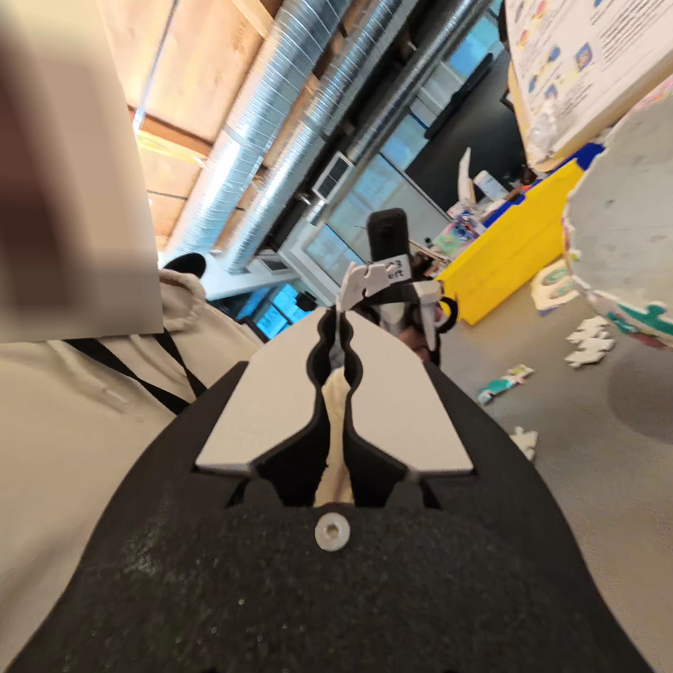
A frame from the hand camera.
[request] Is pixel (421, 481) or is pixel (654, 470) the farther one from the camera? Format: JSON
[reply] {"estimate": "pixel (654, 470)"}
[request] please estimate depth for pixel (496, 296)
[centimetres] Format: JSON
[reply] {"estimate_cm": 51.0}
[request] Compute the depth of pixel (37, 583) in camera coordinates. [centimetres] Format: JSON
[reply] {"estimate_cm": 15.9}
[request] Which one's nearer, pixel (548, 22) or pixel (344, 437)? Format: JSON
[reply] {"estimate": "pixel (344, 437)"}
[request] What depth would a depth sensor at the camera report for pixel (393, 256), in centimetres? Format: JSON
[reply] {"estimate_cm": 32.9}
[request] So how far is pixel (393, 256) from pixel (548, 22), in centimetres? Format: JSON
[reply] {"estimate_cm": 48.4}
